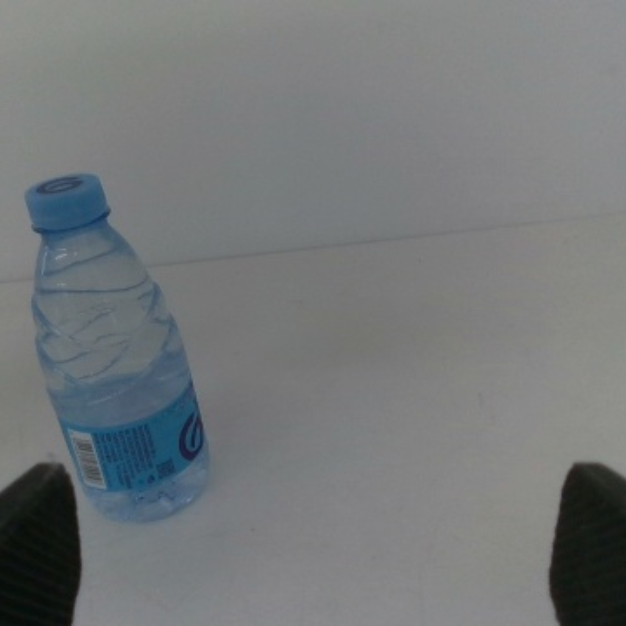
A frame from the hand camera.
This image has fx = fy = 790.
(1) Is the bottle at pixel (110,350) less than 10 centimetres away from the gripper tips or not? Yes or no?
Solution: No
